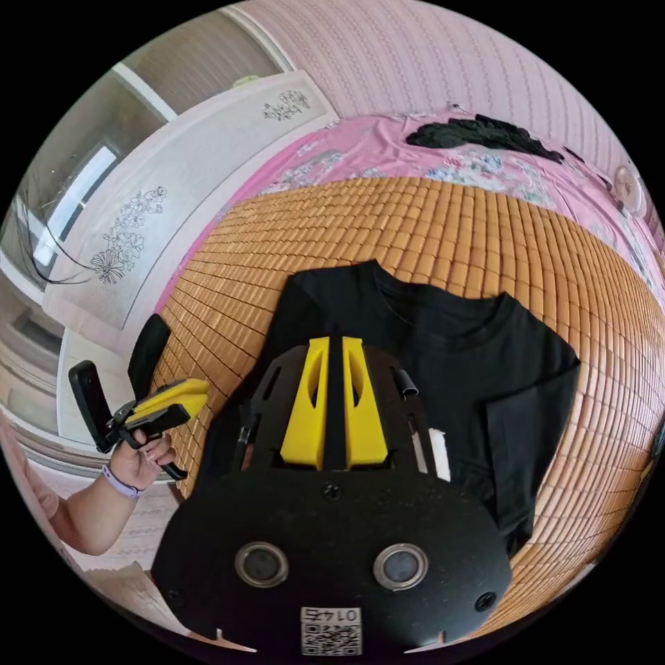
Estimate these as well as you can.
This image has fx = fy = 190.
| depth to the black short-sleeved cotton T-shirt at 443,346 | 21.0 centimeters |
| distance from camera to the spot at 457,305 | 21.7 centimeters |
